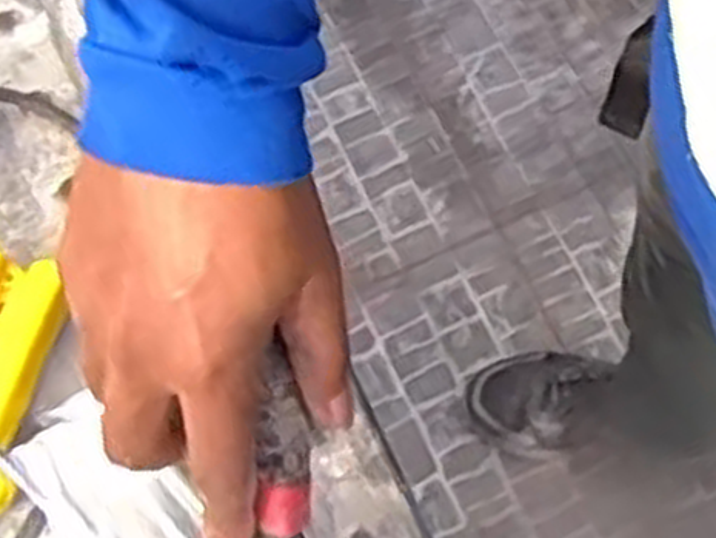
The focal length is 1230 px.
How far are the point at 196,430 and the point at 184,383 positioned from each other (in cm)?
1.8

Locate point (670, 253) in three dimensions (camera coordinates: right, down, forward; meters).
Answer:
(0.374, -0.019, 1.448)

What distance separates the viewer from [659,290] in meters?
1.44

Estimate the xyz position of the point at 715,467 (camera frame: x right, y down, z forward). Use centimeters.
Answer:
(39.5, 21.7, 135.5)

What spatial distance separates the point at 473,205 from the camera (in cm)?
150.0

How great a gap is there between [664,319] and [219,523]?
1083 millimetres

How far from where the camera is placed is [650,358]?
1.41 m

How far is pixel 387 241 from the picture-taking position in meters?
1.50

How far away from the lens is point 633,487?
4.437ft

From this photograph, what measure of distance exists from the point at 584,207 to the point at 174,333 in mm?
1157

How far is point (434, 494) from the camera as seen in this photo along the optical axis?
1.40 meters

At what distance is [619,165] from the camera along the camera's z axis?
1.48m

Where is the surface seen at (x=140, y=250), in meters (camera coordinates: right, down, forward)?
(-0.064, -0.006, 0.375)

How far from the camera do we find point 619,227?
57.61 inches

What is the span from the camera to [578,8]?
154.9 cm

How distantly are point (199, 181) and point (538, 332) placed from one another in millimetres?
1117

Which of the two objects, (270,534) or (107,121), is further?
(270,534)

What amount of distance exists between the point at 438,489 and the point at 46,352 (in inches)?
37.01

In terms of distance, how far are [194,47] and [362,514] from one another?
220 millimetres
